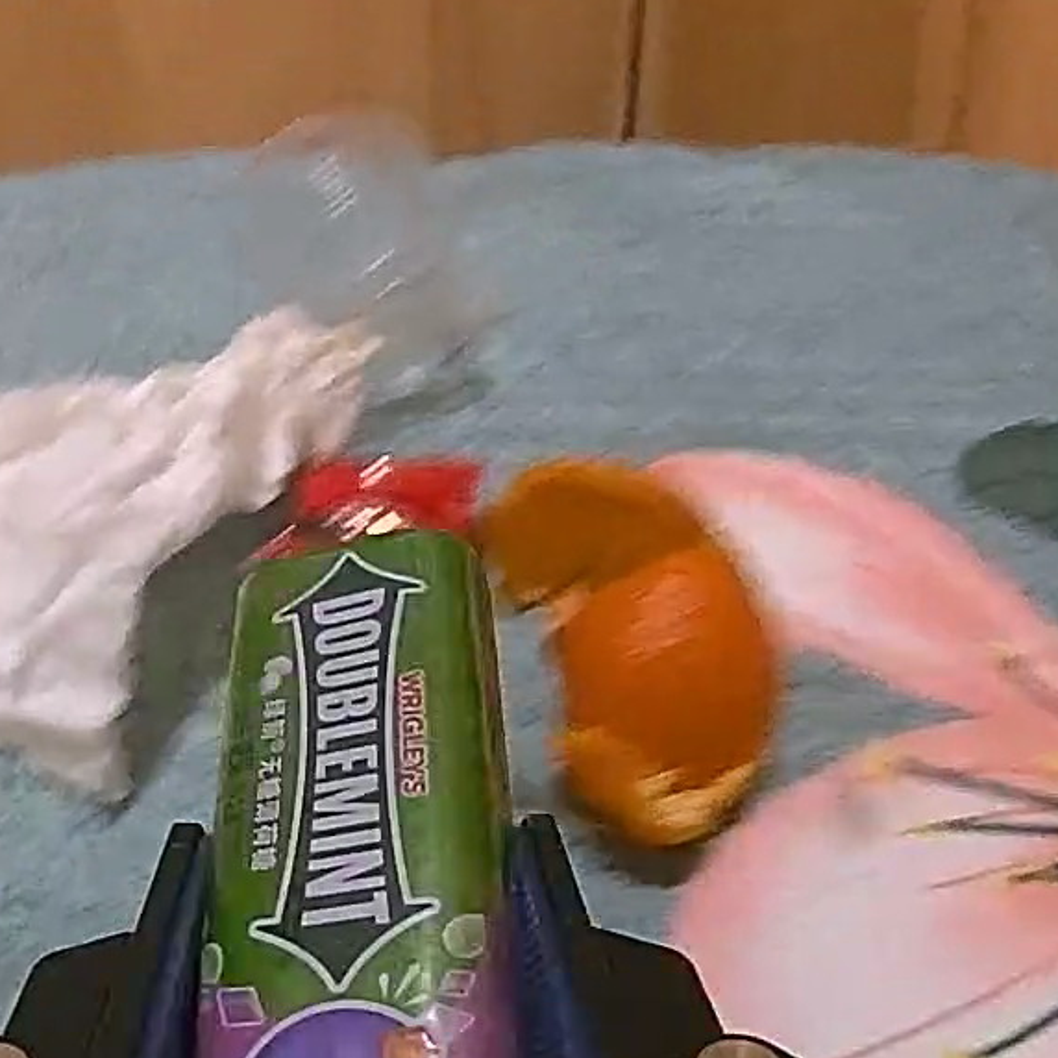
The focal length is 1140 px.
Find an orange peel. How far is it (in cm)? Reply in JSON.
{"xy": [646, 670], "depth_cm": 16.6}
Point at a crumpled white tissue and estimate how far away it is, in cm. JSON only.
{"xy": [45, 550], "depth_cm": 18.3}
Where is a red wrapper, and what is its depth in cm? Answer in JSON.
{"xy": [396, 494], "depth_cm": 20.0}
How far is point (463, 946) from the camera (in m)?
0.098
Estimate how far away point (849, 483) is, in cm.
21.5
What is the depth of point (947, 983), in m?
0.150
